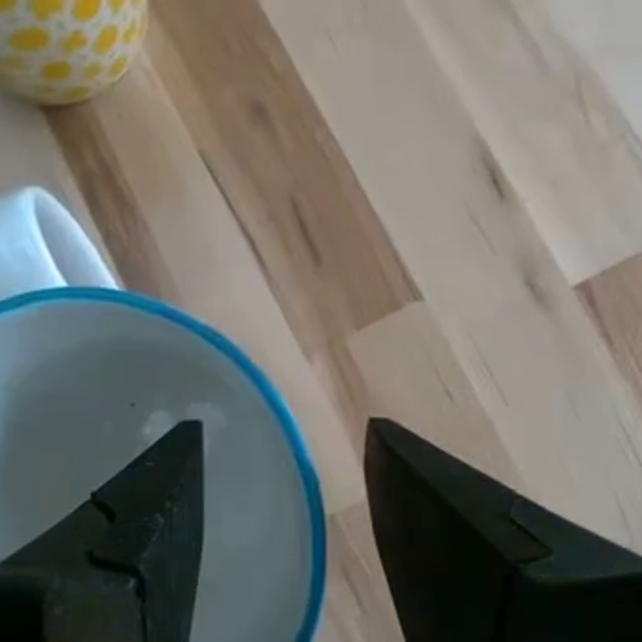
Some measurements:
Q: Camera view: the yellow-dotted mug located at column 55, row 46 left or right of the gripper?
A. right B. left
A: B.
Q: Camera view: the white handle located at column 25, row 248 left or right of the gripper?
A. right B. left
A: B.
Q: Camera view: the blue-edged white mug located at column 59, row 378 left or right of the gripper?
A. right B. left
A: B.
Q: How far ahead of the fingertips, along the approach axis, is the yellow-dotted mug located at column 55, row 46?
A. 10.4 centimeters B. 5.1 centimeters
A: A.
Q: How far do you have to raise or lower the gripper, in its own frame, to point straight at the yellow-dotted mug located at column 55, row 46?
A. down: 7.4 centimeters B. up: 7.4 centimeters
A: B.
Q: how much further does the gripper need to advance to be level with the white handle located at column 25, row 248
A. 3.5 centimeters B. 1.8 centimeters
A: B.
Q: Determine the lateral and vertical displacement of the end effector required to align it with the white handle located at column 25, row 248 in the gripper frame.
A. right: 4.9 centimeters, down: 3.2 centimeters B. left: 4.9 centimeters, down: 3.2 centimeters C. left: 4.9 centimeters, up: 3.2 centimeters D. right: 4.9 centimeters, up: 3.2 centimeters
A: C.
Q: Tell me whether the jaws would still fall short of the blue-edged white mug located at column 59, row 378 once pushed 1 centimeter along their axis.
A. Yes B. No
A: A.
